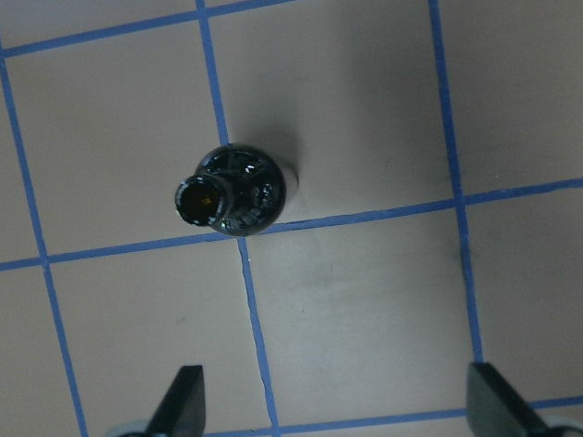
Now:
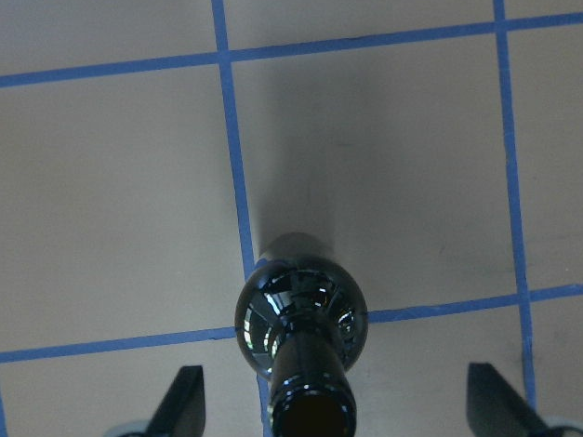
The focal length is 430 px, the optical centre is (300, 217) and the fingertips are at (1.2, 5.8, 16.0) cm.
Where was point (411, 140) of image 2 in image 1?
[357, 72]
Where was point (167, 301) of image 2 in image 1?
[170, 212]
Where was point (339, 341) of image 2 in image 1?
[254, 194]
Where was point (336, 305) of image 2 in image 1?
[259, 176]
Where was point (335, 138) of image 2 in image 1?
[294, 74]
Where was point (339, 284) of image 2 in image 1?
[267, 166]
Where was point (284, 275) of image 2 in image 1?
[224, 154]
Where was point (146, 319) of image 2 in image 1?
[155, 227]
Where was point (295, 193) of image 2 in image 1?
[264, 121]
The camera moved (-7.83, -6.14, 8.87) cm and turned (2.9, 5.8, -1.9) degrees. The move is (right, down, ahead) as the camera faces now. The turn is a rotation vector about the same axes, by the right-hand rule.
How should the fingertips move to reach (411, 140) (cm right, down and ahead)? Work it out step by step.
In image 1: (357, 72)
Lens distortion: small
Corrected for the turn = (357, 72) rotated by (-2.9, -5.8, 1.9) degrees = (317, 98)
Shift in x = 317 − 411 = -94 px
Pixels from centre = 317 − 300 = 17 px
Depth = (focal length × move right − pixels from centre × move ahead) / shift = (430 × (-7.83) − 17 × 8.87) / (-94) = (-3366.9 − 150.79) / (-94) = -3517.69 / (-94) = 37.4 cm
Right of the camera = (x − centre x) × depth / focal length = (411 − 300) × 37.4 / 430 = 9.7 cm
Down from the camera = (y − centre y) × depth / focal length = (140 − 217) × 37.4 / 430 = -6.7 cm
From the fingertips = (right, down, depth) − fingertips = (9.7, -6.7, 37.4) − (1.2, 5.8, 16.0) = (8.5, -12.5, 21.4) cm
Would closing now pinch that exact spot? no
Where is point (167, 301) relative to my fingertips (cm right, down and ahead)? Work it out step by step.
In image 1: (170, 212)
Lens distortion: small
Corrected for the turn = (170, 212) rotated by (-2.9, -5.8, 1.9) degrees = (121, 229)
Shift in y = 229 − 301 = -72 px
Pixels from centre = 229 − 217 = 12 px
Depth = (focal length × move down − pixels from centre × move ahead) / shift = (430 × (-6.14) − 12 × 8.87) / (-72) = (-2640.2 − 106.44) / (-72) = -2746.64 / (-72) = 38.1 cm
Right of the camera = (x − centre x) × depth / focal length = (167 − 300) × 38.1 / 430 = -11.8 cm
Down from the camera = (y − centre y) × depth / focal length = (301 − 217) × 38.1 / 430 = 7.4 cm
From the fingertips = (right, down, depth) − fingertips = (-11.8, 7.4, 38.1) − (1.2, 5.8, 16.0) = (-13.0, 1.6, 22.1) cm
Would closing now pinch that exact spot? no
